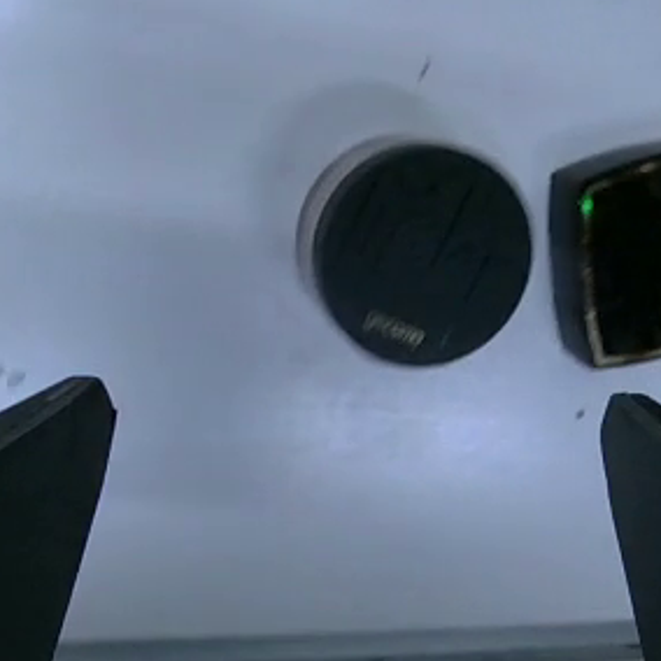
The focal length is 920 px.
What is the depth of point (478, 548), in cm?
31.1
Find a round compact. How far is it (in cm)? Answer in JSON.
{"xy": [417, 250], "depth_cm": 24.3}
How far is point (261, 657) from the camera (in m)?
0.295
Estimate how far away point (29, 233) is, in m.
0.233
